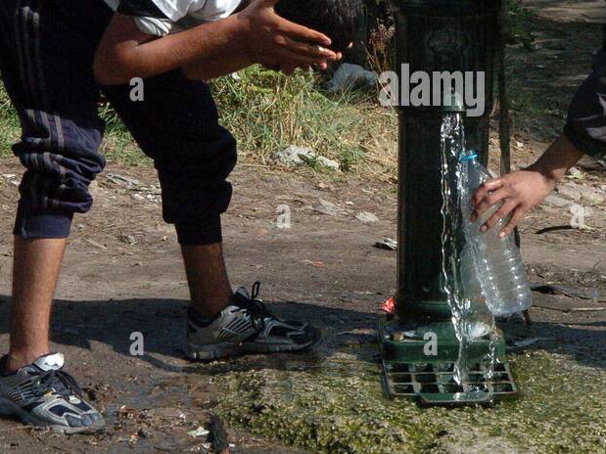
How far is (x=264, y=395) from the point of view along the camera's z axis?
3850 millimetres

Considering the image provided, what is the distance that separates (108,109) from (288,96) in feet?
3.16

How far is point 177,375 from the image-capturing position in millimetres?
4142

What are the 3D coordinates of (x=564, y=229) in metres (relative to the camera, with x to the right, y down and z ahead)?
(1.28, 0.02, 6.50)

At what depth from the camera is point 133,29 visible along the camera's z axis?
3.26m

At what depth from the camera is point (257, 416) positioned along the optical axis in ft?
12.3

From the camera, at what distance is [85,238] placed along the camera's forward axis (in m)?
5.80

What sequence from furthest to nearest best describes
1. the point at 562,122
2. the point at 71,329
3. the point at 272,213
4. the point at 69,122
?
the point at 562,122 → the point at 272,213 → the point at 71,329 → the point at 69,122

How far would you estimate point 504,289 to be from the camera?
433 centimetres

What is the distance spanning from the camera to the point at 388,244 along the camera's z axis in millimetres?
5889

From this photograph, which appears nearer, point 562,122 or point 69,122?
point 69,122

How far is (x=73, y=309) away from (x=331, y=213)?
6.66 ft

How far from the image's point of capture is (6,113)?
23.8ft

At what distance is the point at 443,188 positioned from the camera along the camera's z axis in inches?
154

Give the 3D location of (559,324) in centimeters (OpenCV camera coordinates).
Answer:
(89, 34, 461)

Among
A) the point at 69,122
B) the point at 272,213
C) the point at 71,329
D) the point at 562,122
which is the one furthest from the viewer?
the point at 562,122

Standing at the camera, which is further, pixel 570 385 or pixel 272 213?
pixel 272 213

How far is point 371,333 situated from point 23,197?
133 cm

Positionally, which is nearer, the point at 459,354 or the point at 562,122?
the point at 459,354

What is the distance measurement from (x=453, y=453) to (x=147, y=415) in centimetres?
90

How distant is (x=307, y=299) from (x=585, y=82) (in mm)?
1966

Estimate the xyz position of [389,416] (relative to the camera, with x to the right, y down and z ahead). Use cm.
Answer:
(24, 52, 370)

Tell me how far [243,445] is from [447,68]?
3.90ft
